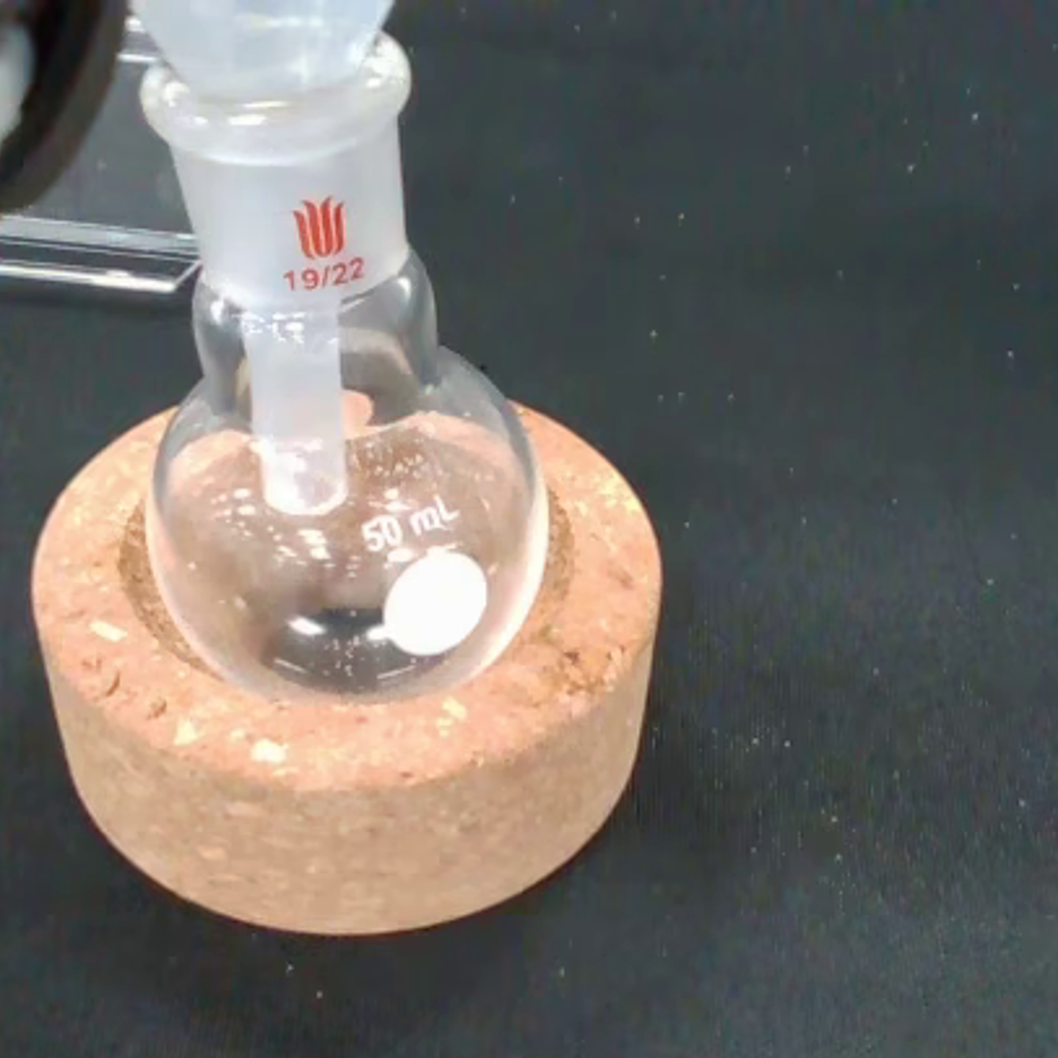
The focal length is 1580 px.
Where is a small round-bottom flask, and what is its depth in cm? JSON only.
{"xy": [347, 505], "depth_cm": 17.9}
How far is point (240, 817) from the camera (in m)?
0.179
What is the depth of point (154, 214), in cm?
30.7
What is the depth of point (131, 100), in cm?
34.0
